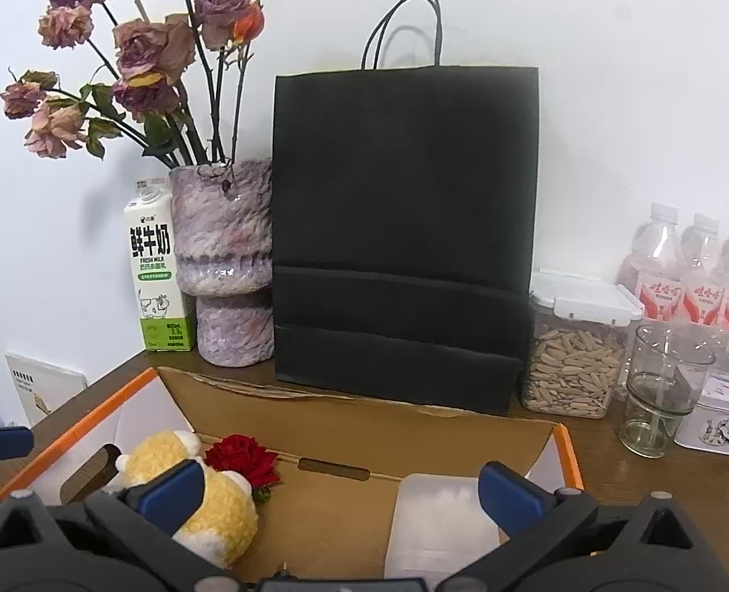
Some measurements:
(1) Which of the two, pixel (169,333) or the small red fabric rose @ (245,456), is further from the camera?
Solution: Pixel (169,333).
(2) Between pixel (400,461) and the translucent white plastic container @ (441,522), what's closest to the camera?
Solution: The translucent white plastic container @ (441,522).
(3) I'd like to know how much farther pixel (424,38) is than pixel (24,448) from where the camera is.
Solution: About 24.7 cm.
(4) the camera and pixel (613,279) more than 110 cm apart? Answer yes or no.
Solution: No.
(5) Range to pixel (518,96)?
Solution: About 31.4 cm.
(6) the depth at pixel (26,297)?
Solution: About 79.3 cm.
